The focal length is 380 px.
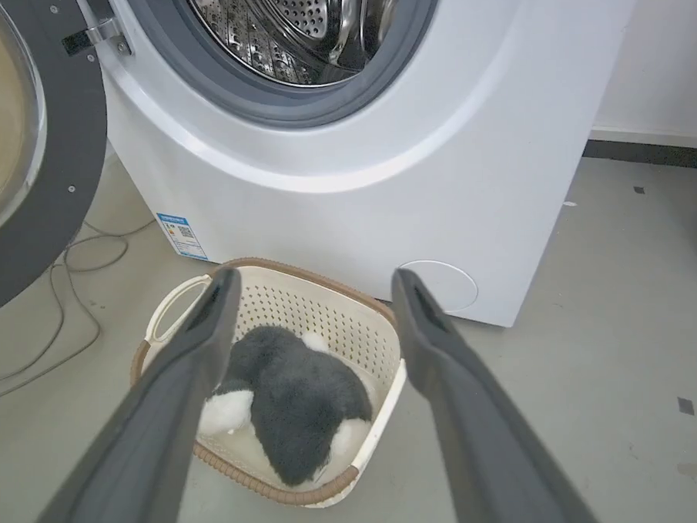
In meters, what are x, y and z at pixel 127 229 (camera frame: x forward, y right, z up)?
(0.847, -0.526, 0.076)

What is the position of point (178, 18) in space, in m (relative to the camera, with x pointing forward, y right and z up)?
(0.422, -0.202, 0.290)

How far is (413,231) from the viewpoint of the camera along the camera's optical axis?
477 mm

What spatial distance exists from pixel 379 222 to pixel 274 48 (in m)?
0.434

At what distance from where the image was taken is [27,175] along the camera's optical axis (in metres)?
0.378

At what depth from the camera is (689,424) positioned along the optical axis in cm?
48.2

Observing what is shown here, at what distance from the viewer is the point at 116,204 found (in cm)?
92.9

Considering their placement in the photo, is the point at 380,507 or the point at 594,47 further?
the point at 380,507

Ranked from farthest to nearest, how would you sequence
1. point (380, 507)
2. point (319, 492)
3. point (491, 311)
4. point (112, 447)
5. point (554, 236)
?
point (554, 236) → point (491, 311) → point (380, 507) → point (319, 492) → point (112, 447)

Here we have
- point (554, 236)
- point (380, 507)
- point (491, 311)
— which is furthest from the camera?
point (554, 236)

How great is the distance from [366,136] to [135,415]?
39.6 centimetres

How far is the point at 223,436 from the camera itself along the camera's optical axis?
1.436 ft

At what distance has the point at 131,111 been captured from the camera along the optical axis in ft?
1.562

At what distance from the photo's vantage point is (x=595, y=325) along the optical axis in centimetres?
58.6

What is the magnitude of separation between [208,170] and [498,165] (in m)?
0.367

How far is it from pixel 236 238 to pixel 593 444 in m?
0.560

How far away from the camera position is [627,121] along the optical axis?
2.540 ft

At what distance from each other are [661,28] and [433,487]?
2.622 ft

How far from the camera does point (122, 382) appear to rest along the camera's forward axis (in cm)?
57.0

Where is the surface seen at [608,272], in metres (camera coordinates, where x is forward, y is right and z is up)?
(0.648, 0.419, -0.017)

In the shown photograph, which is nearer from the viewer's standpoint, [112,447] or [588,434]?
[112,447]

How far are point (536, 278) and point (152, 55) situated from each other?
647mm

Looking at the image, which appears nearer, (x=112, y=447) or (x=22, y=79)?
(x=112, y=447)
